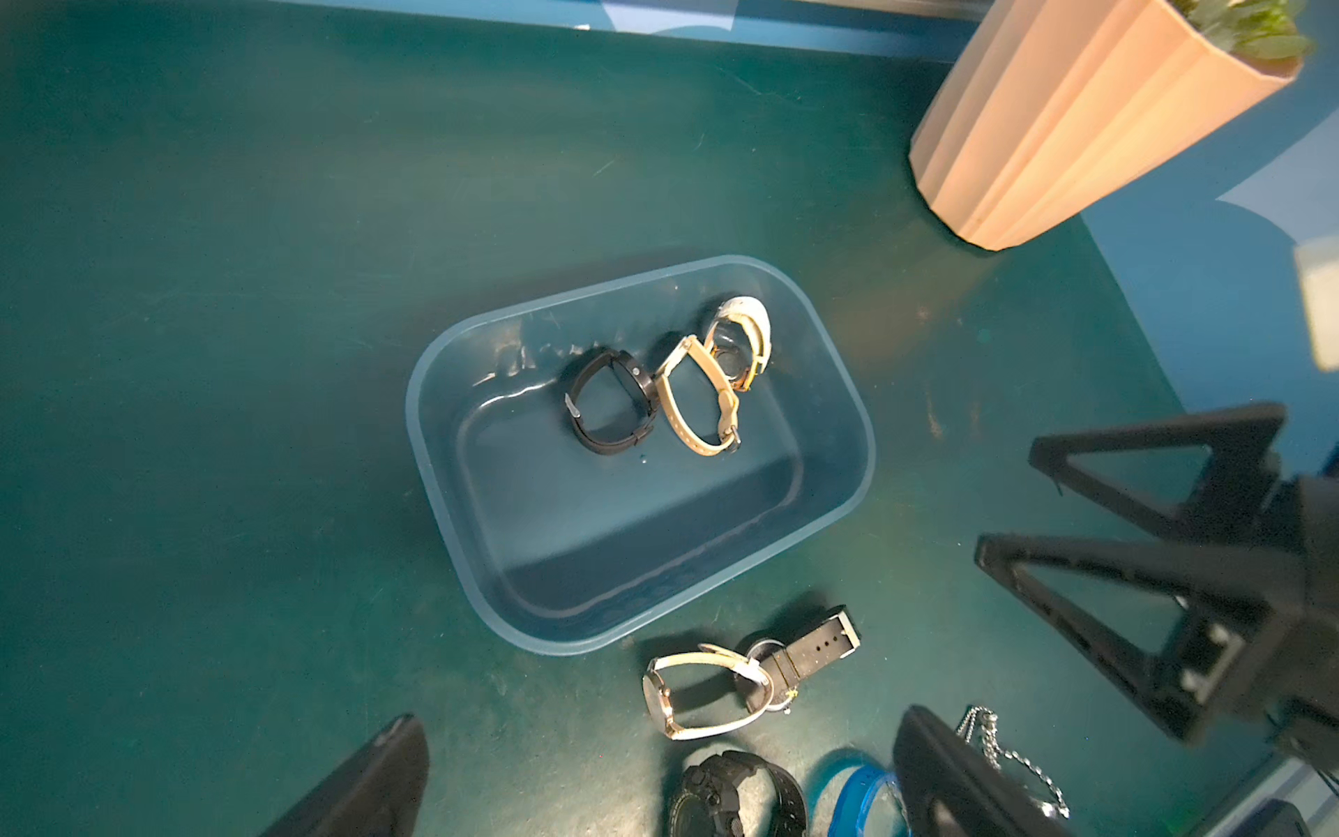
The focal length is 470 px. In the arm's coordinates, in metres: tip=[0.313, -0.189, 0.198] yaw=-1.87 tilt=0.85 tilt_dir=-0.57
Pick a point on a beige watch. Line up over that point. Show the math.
Beige watch: pixel (690, 347)
Spot straight below the gripper: (582, 660)
Gap right in the picture ≈ 0.067 m
Gap up in the picture ≈ 0.174 m
Picture right, in the arm's axes = (cos(yaw), sin(yaw)) = (cos(-1.87), sin(-1.87)) = (-0.295, -0.956)
Picture up, in the arm's axes = (-sin(yaw), cos(yaw)) = (0.956, -0.295)
Move = gap right × picture right + gap up × picture up = 0.067 × (-0.295, -0.956) + 0.174 × (0.956, -0.295) = (0.147, -0.115) m
New position = tip + move = (0.313, -0.189) + (0.147, -0.115) = (0.460, -0.304) m
Length of the move = √(0.147² + (-0.115)²) = 0.187 m
Lined up before the move (within 0.02 m)? 0.187 ≥ 0.02, so no
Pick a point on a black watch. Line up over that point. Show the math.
Black watch: pixel (704, 809)
Spot straight below the gripper: (582, 660)
Gap right in the picture ≈ 0.066 m
Gap up in the picture ≈ -0.065 m
Picture right, in the arm's axes = (cos(yaw), sin(yaw)) = (cos(-1.87), sin(-1.87)) = (-0.295, -0.956)
Picture up, in the arm's axes = (-sin(yaw), cos(yaw)) = (0.956, -0.295)
Move = gap right × picture right + gap up × picture up = 0.066 × (-0.295, -0.956) + (-0.065) × (0.956, -0.295) = (-0.082, -0.044) m
New position = tip + move = (0.313, -0.189) + (-0.082, -0.044) = (0.231, -0.233) m
Length of the move = √((-0.082)² + (-0.044)²) = 0.093 m
Lined up before the move (within 0.02 m)? 0.093 ≥ 0.02, so no
